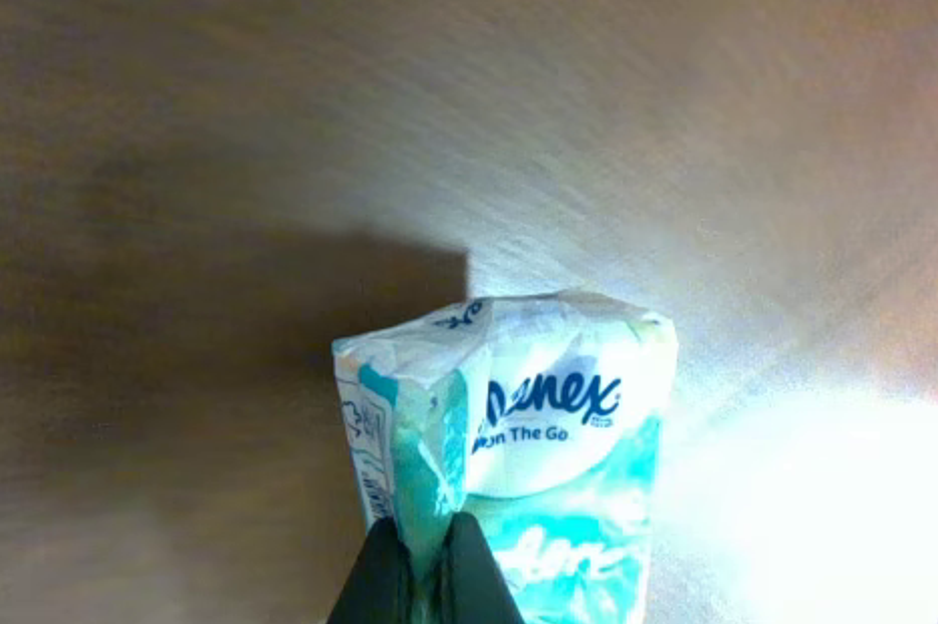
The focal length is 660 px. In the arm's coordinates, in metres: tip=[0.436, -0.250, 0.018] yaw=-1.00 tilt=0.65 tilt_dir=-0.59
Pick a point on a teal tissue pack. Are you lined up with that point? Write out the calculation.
Teal tissue pack: pixel (503, 396)
Where the gripper would land if lowered straight down: (338, 479)
Gap right in the picture ≈ 0.012 m
Gap up in the picture ≈ 0.023 m
Picture right, in the arm's axes = (cos(yaw), sin(yaw)) = (cos(-1.00), sin(-1.00)) = (0.540, -0.841)
Picture up, in the arm's axes = (-sin(yaw), cos(yaw)) = (0.841, 0.540)
Move = gap right × picture right + gap up × picture up = 0.012 × (0.540, -0.841) + 0.023 × (0.841, 0.540) = (0.026, 0.002) m
New position = tip + move = (0.436, -0.250) + (0.026, 0.002) = (0.462, -0.248) m
Distance to move = √(0.026² + 0.002²) = 0.026 m
Lined up (within 0.02 m)? 0.026 ≥ 0.02, so no
